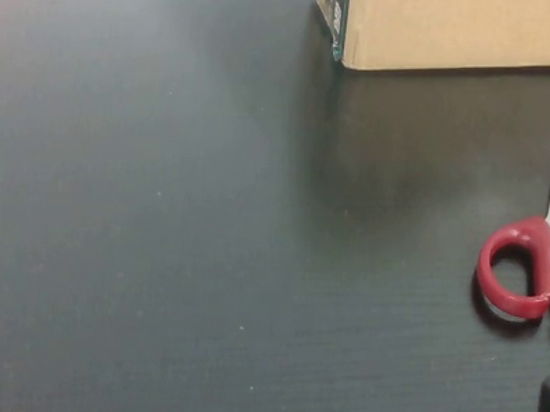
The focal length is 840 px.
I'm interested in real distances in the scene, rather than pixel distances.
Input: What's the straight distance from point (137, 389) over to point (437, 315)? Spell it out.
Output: five inches
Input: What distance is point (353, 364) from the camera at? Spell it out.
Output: twelve inches
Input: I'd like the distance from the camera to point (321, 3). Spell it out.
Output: twenty-one inches
